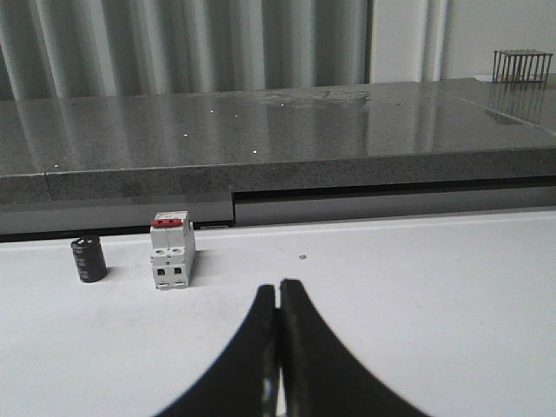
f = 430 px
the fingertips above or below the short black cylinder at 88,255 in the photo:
below
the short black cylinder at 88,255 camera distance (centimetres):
47.2
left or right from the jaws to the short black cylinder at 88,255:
left
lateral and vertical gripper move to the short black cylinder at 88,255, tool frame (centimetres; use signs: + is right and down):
(-21.0, 15.3)
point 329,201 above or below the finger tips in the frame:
above
